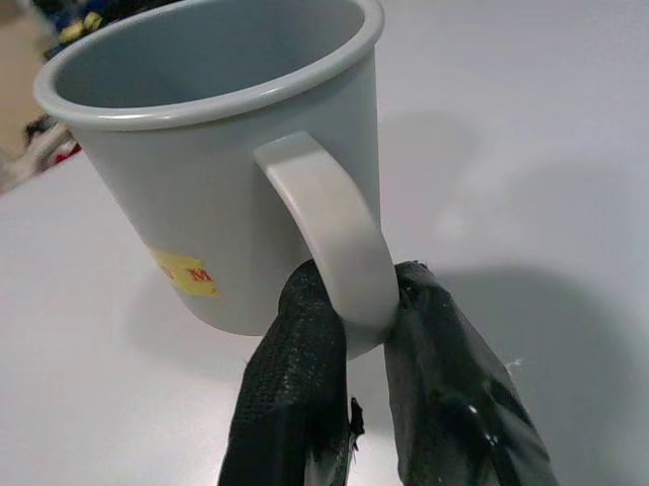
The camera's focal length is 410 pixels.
Question: How far apart are the point at (x=307, y=195) and the point at (x=295, y=113) in real space, point to point? Round it.
Answer: 0.02 m

Question: If you measured from the camera, would the point at (x=353, y=262) or the point at (x=198, y=311) be closer?
Answer: the point at (x=353, y=262)

Question: Report the point-to-point distance between the point at (x=429, y=358) and the point at (x=353, y=262). Round it.
Answer: 0.02 m

Question: Give me the depth of the point at (x=332, y=199). Round it.
Answer: 0.07 m

Question: How far is the point at (x=307, y=195) from where the picture was taken? Round it.
Answer: 0.07 m

Question: What is the depth value of the point at (x=295, y=113)? Round it.
Answer: 0.08 m

Question: Compare the depth of the point at (x=58, y=73) and the point at (x=429, y=358). Which is farther?
Answer: the point at (x=58, y=73)

